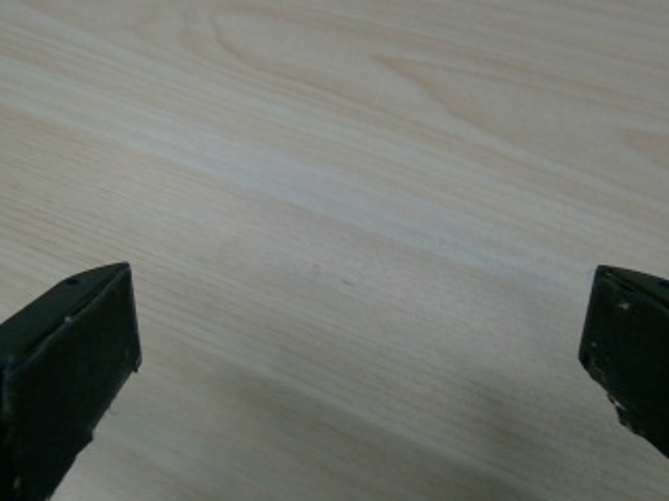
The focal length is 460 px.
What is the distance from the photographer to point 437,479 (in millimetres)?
109

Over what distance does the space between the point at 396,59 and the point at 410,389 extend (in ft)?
0.39

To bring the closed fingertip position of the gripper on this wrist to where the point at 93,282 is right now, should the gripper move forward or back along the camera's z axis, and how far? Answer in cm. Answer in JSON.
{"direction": "back", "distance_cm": 3.7}

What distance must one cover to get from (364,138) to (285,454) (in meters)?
0.10

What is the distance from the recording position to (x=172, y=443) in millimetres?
112

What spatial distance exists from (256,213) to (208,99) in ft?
0.17

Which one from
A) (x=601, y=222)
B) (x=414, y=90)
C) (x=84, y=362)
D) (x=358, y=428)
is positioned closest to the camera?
(x=84, y=362)

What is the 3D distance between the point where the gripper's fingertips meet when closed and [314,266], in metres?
0.02

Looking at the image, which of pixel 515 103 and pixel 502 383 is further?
pixel 515 103

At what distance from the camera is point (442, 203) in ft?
0.46

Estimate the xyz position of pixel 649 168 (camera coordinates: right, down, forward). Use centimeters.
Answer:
(9.9, -2.6, 14.6)

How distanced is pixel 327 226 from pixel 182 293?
4.7cm

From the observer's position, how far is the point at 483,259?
0.13 m

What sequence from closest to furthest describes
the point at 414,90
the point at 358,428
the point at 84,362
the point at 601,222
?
1. the point at 84,362
2. the point at 358,428
3. the point at 601,222
4. the point at 414,90

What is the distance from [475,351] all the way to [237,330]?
0.211 ft

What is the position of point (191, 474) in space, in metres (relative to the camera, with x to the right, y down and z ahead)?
(-0.035, 0.055, 0.109)

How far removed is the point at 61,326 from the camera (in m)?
0.06

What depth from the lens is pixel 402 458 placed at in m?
0.11

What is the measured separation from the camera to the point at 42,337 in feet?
0.20

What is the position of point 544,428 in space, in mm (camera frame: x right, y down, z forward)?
(52, 44, 114)

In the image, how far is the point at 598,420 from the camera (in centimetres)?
11.4

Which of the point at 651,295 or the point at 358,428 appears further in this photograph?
the point at 358,428

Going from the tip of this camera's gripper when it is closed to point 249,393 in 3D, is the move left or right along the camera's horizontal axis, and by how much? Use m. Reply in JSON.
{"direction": "left", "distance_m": 0.027}

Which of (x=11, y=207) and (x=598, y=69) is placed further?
(x=598, y=69)

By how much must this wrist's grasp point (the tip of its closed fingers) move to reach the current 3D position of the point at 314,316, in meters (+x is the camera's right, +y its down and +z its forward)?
(-0.010, 0.012, 0.014)

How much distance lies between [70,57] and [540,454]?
0.21 metres

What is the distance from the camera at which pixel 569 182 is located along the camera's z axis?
0.473 ft
